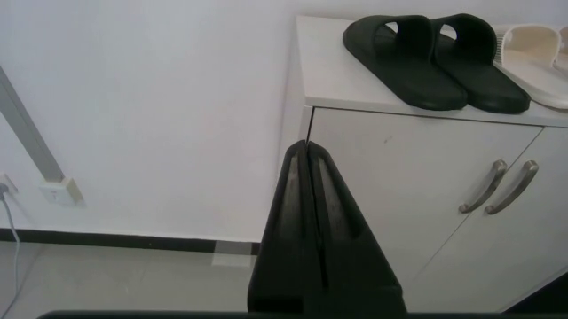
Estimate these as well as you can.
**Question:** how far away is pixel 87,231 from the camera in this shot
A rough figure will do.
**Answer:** about 79cm

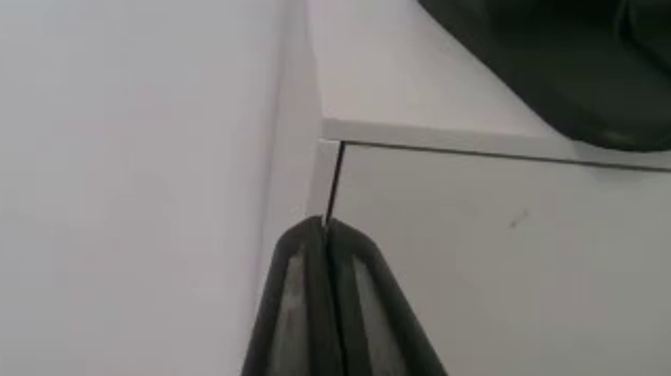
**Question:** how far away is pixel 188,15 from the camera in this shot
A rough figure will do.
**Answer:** about 49cm

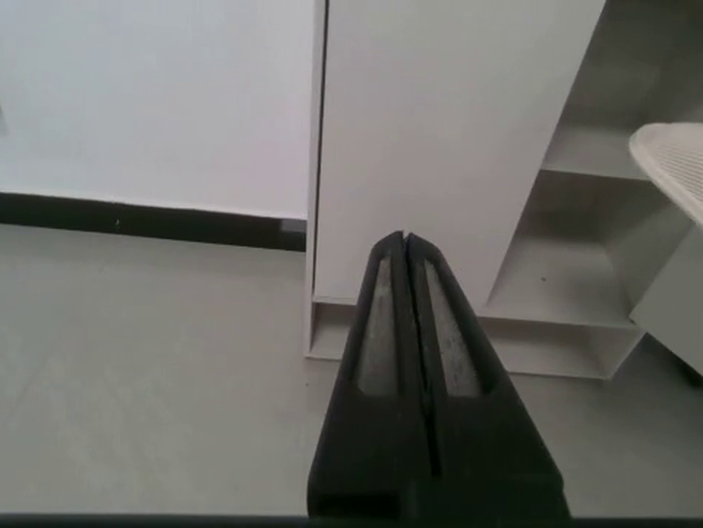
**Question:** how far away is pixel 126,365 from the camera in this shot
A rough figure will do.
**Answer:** about 65cm

